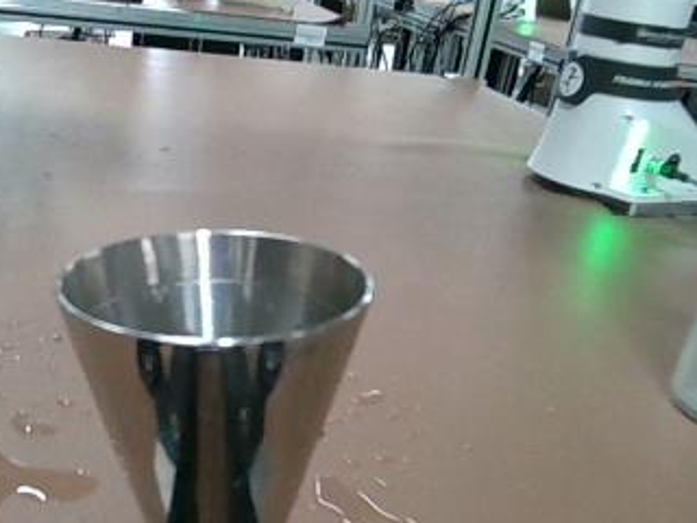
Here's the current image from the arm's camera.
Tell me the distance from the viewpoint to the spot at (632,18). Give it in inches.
35.4 inches
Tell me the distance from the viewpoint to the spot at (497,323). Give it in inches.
24.0 inches
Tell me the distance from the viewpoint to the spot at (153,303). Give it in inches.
5.5 inches
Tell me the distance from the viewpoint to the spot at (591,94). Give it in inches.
37.0 inches
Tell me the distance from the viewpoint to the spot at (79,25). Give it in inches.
77.1 inches
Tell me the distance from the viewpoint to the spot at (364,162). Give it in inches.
38.1 inches
